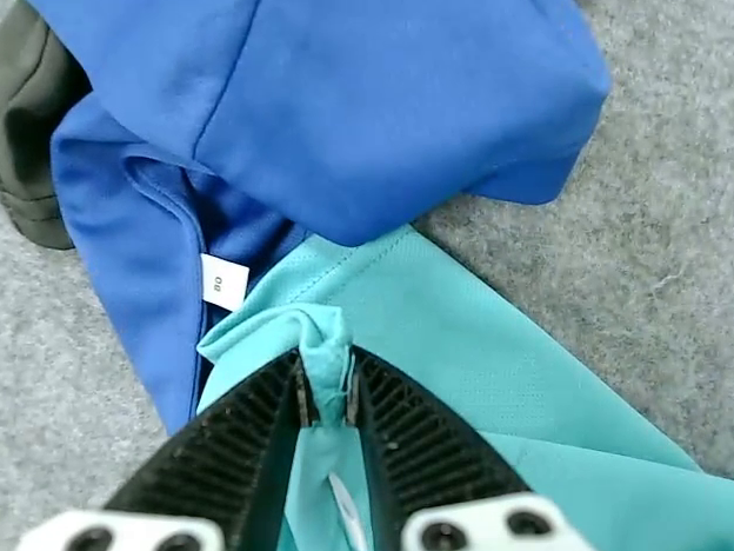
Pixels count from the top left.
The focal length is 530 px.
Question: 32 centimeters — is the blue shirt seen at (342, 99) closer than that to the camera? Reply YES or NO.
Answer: YES.

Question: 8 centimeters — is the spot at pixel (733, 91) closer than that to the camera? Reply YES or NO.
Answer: NO.

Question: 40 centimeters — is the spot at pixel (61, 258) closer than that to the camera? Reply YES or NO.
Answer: YES.

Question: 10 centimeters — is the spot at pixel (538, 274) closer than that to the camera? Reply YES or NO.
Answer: NO.

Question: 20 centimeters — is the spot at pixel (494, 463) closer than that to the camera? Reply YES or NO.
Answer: YES.

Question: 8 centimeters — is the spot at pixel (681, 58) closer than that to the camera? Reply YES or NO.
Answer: NO.

